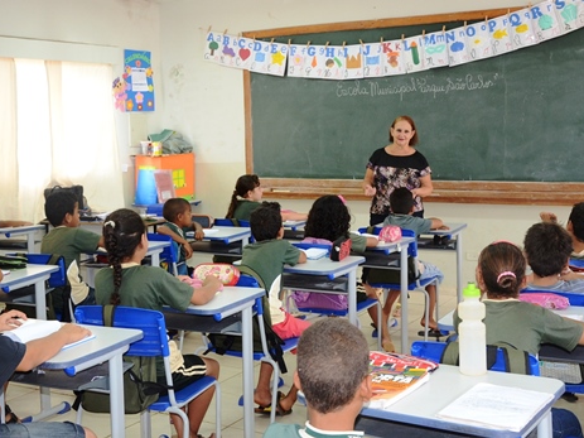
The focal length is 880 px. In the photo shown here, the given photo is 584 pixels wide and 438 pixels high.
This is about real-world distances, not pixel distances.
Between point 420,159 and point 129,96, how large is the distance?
11.6 ft

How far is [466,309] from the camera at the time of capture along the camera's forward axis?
8.15 ft

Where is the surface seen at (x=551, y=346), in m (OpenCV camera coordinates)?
(0.91, 0.45, 3.06)

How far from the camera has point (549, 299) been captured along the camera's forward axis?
131 inches

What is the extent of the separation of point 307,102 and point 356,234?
3322mm

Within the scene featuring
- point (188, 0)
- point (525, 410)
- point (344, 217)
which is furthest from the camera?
point (188, 0)

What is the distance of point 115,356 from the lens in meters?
2.94

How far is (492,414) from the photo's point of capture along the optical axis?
7.03 ft

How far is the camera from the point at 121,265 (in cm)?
361

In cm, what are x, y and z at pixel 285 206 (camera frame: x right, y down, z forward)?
(-6, -12, 857)

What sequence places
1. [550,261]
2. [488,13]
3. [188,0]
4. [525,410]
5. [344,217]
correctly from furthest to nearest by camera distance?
[188,0] > [488,13] > [344,217] > [550,261] > [525,410]

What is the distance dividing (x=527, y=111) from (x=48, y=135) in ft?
14.0

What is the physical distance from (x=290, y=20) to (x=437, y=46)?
1.56 meters

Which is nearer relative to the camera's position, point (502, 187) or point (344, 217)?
point (344, 217)

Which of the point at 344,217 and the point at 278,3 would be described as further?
the point at 278,3

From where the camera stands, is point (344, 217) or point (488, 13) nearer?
point (344, 217)

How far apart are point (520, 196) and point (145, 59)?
4039 millimetres

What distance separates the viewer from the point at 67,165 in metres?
8.27

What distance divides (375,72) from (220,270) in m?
4.25

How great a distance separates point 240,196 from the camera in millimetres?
6778

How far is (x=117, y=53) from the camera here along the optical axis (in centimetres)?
861

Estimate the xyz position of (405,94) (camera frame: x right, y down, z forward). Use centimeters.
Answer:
(101, -111, 778)

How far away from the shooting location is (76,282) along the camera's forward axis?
15.9 ft
